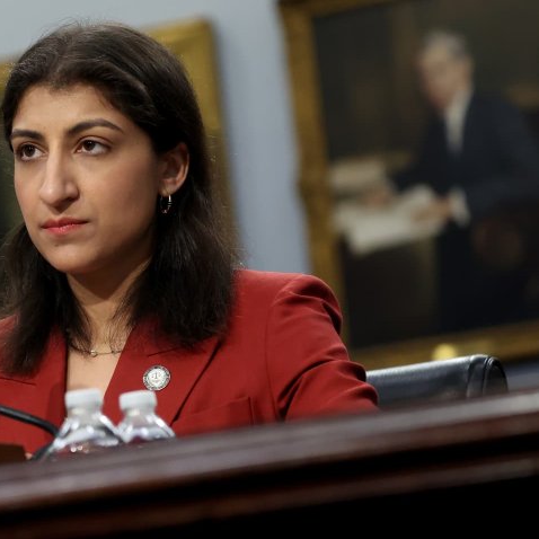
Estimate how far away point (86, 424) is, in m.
4.017
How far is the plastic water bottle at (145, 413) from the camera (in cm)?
399.5
